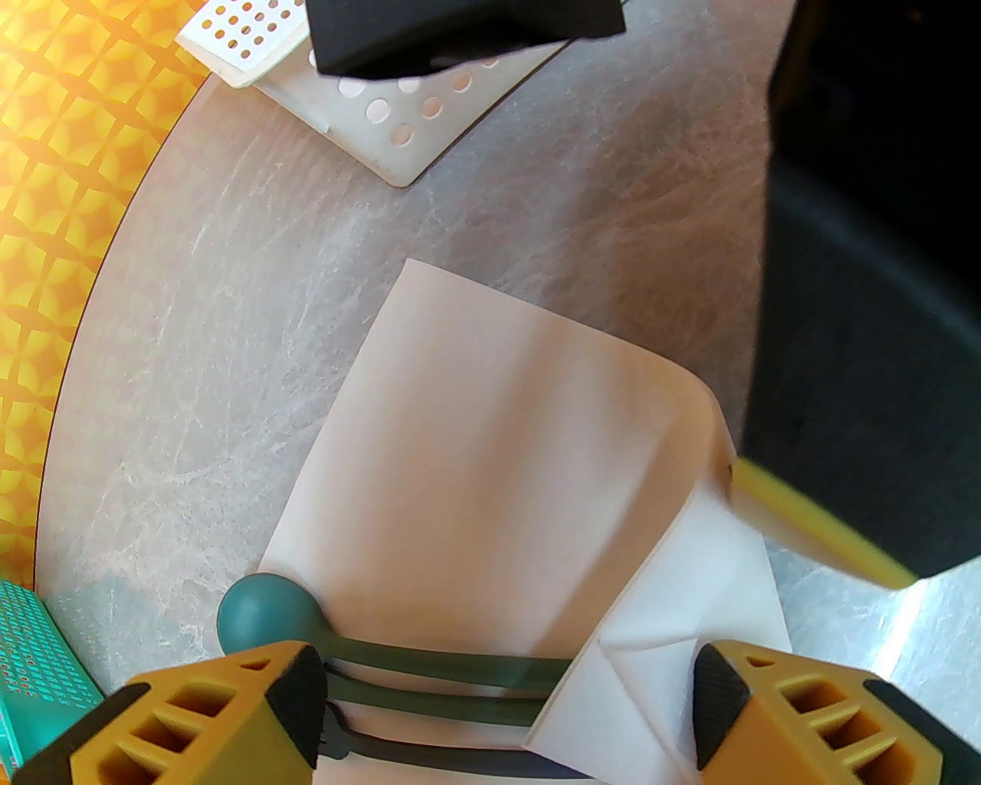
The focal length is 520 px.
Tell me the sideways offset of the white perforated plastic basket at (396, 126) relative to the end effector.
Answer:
0.9 inches left.
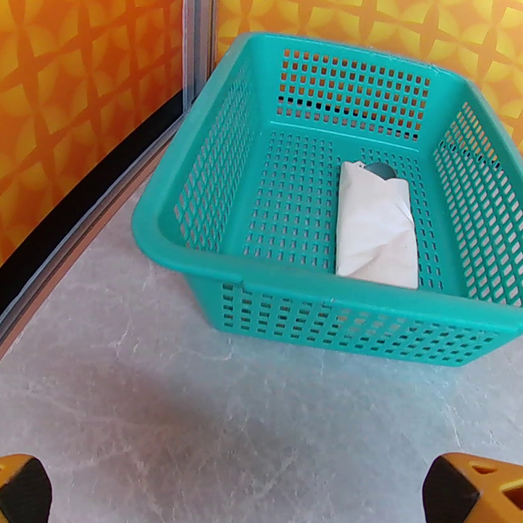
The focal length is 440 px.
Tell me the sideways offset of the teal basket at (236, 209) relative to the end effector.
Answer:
1.1 inches right.
